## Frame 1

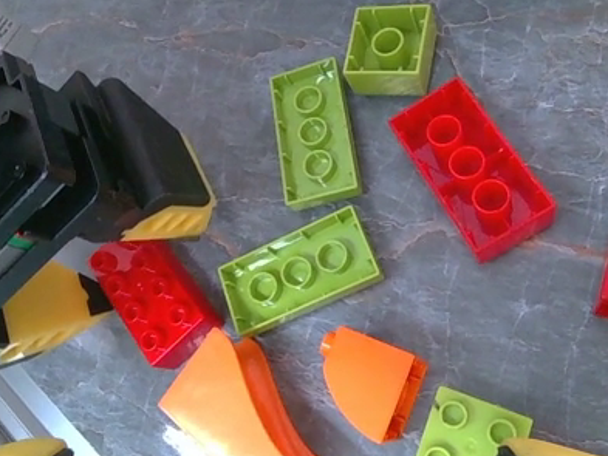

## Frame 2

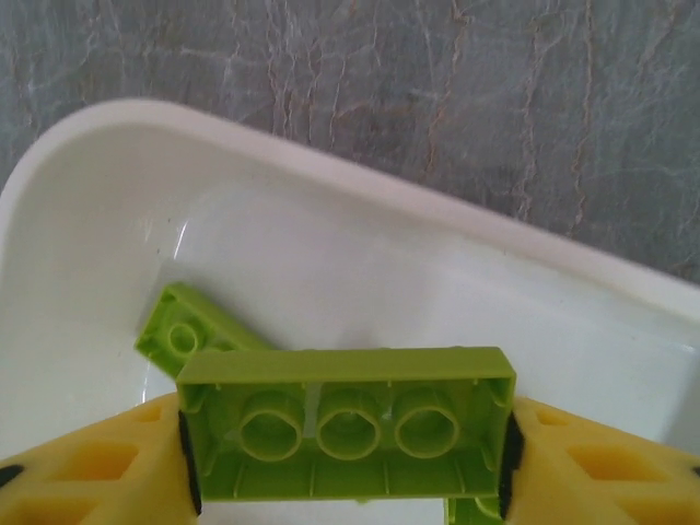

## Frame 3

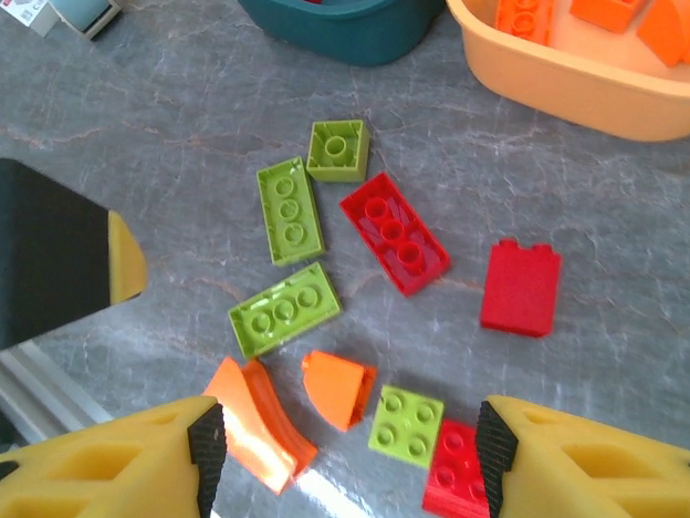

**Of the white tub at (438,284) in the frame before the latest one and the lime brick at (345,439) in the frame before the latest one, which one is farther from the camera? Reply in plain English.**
The white tub is further away.

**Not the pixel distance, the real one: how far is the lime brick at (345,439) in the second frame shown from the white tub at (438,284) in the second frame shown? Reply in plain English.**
Roughly 7.1 centimeters.

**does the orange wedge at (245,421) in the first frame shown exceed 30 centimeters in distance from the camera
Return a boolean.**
false

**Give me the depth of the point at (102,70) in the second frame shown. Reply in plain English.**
17.3 centimeters from the camera.

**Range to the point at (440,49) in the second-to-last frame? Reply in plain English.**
The camera is 13.9 centimeters from the point at (440,49) in the second-to-last frame.

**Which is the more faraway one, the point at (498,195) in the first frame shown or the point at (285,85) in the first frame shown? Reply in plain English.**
The point at (285,85) in the first frame shown is more distant.

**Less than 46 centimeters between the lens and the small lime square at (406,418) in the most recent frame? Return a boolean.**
true

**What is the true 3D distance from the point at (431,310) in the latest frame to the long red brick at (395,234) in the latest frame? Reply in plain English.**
~4.7 centimeters

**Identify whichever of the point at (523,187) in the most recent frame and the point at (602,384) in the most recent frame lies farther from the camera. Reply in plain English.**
The point at (523,187) in the most recent frame, it's more distant.

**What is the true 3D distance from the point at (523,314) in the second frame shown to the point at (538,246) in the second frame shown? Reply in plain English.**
Estimated: 7.0 centimeters.

